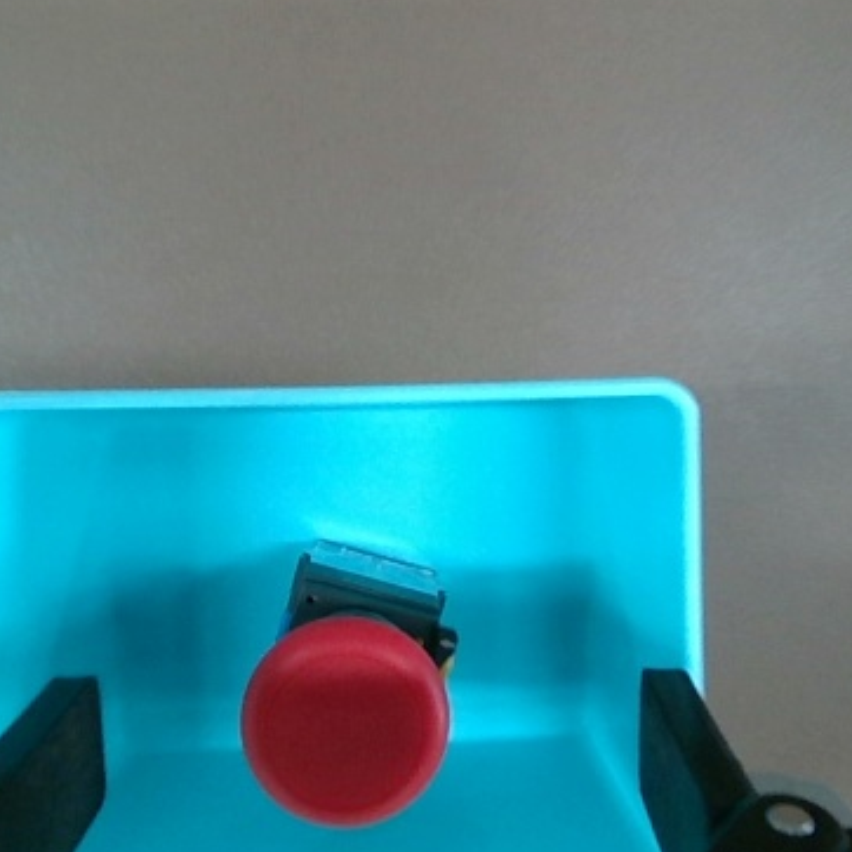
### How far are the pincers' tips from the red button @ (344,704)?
6 mm.

